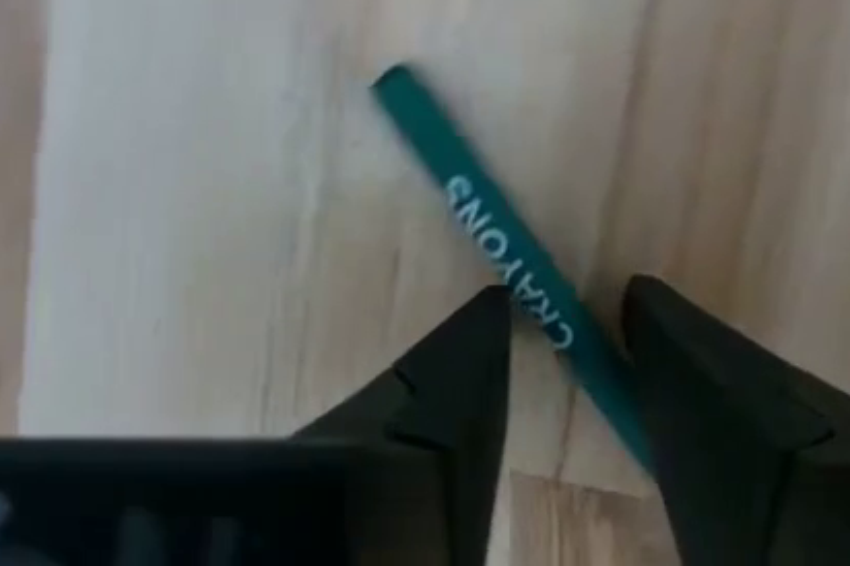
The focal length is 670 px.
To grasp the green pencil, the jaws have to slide left.
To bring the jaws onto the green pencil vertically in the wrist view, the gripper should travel 15 millimetres up.
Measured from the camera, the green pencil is 97 millimetres away.
